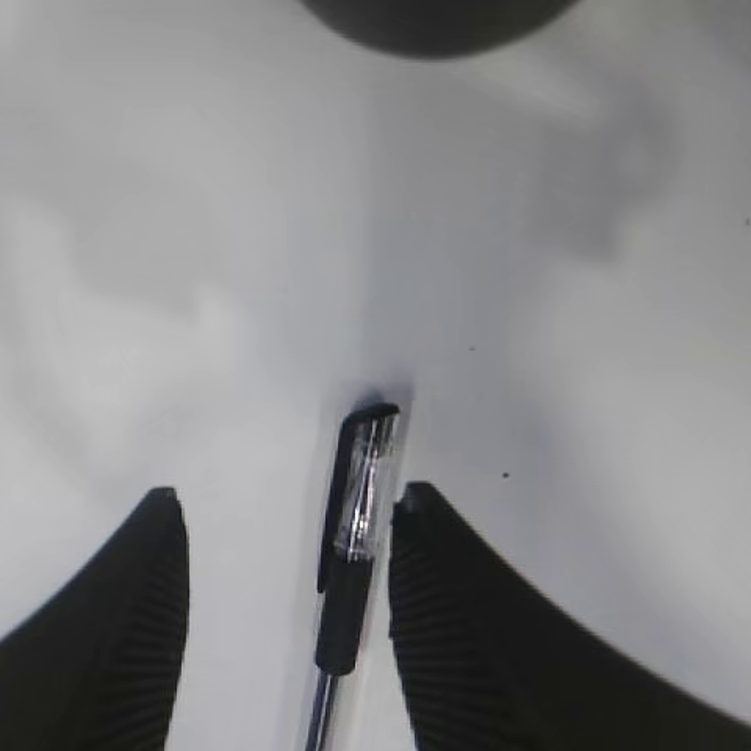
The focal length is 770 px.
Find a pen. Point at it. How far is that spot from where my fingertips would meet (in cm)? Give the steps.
Where the fingertips would meet: at (284, 507), depth ~ 12.1 cm
Pen: at (362, 468), depth ~ 17.6 cm
Ahead = object depth - fingertip depth = 17.6 - 12.1 = 5.5 cm
Right of the fingertips ~ 1.7 cm
Down from the fingertips ~ 0.3 cm
Distance = sqrt(ahead**2 + right**2 + down**2) = sqrt(5.5**2 + 1.7**2 + 0.3**2) = 5.8 cm
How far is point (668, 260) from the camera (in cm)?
15.8
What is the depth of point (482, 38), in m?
0.158
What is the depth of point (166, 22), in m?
0.174
